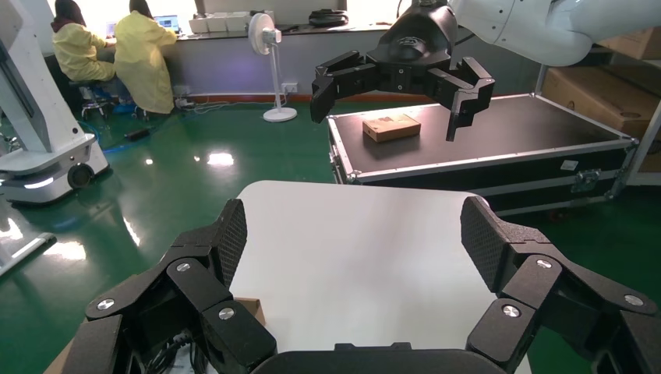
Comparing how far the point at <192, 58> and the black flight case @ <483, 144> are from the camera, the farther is the point at <192, 58>.
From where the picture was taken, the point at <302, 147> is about 3.00 m away.
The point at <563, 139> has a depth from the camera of 1.64 m.
